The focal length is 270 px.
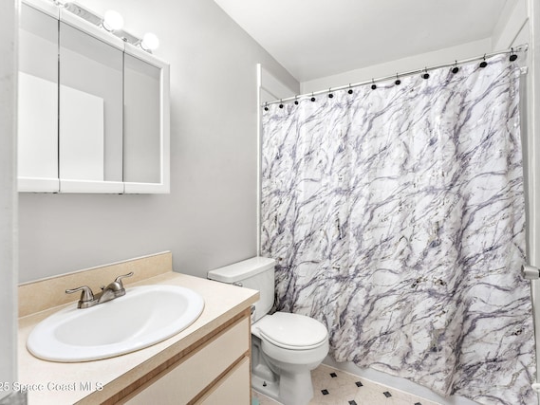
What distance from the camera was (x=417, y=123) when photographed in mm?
1606

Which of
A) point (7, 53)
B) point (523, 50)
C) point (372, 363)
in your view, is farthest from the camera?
point (372, 363)

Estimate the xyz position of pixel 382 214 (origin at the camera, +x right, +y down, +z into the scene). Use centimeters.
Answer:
(74, 8, 172)

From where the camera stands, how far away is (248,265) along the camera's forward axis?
6.10ft

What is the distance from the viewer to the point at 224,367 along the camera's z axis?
97cm

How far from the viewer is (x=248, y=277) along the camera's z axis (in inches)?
67.2

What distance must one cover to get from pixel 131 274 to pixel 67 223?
1.00 feet

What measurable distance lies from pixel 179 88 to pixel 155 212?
687 mm

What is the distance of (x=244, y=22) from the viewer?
1880 millimetres

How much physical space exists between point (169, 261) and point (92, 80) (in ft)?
2.82

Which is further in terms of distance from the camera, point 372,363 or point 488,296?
point 372,363

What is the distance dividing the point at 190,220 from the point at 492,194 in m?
1.66

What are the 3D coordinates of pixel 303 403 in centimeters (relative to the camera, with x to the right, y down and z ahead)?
(20, 120, 160)

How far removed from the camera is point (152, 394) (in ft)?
2.36

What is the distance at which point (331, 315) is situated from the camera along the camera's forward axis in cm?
190

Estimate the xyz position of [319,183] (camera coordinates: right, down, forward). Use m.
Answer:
(0.36, -0.14, 1.94)

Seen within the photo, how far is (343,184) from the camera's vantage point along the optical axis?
6.08ft

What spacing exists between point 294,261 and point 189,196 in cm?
95

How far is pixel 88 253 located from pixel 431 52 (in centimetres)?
272

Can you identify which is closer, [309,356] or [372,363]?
[309,356]

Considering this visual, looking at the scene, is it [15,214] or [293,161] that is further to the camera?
[293,161]

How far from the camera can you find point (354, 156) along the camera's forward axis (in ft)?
5.97

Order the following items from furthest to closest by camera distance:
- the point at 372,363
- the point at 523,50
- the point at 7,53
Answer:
1. the point at 372,363
2. the point at 523,50
3. the point at 7,53
